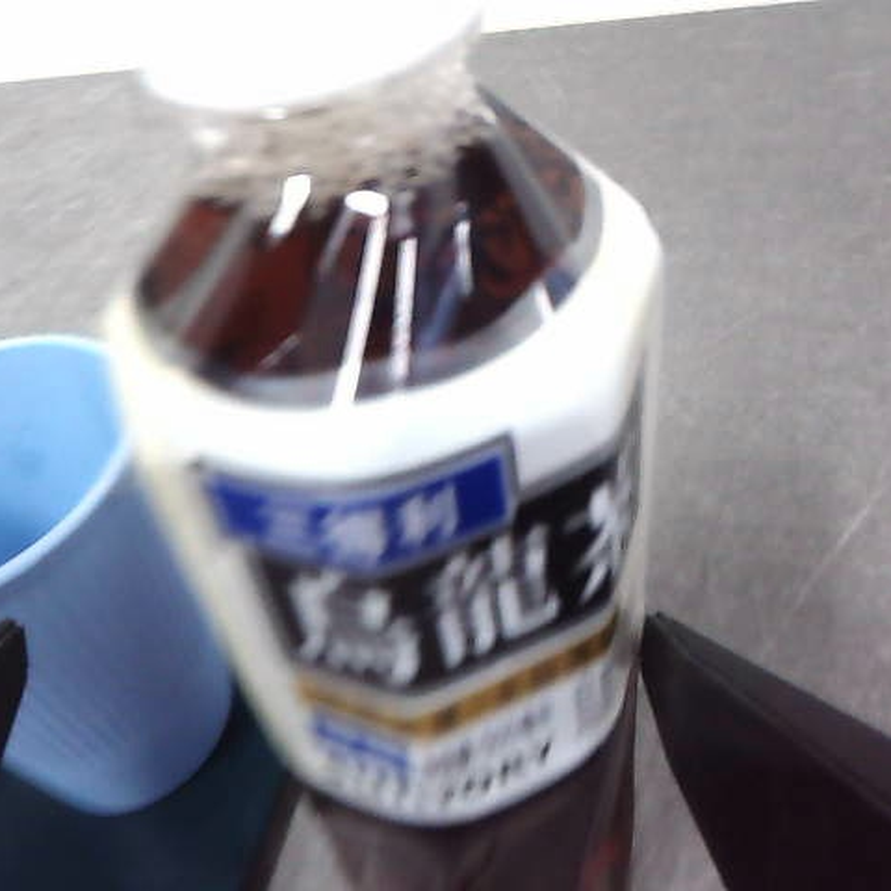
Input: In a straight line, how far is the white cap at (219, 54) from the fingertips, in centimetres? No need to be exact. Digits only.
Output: 8
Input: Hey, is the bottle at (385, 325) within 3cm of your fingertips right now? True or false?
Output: false
